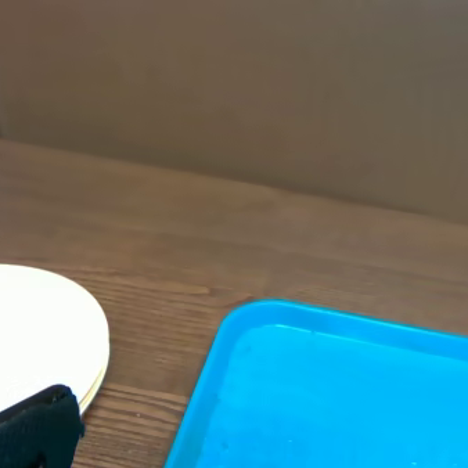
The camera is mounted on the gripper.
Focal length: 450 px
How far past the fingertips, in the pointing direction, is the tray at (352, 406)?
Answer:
6.2 inches
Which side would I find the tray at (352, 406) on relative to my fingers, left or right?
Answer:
Right
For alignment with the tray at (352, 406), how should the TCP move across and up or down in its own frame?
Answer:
Right: 1.5 inches; down: 6.2 inches
